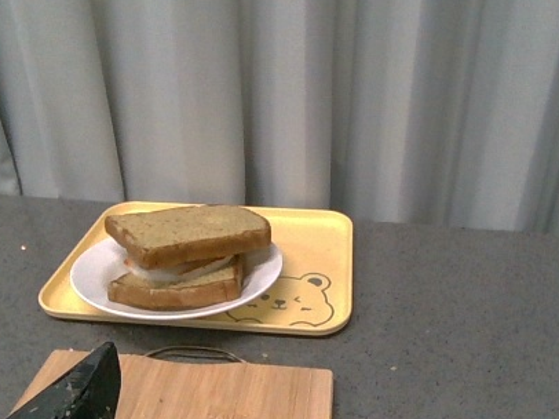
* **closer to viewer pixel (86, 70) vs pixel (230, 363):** pixel (230, 363)
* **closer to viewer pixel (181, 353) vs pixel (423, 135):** pixel (181, 353)
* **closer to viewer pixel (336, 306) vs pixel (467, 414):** pixel (467, 414)
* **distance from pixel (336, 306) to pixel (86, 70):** 40 cm
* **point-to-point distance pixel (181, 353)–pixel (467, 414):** 25 cm
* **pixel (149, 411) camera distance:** 41 cm
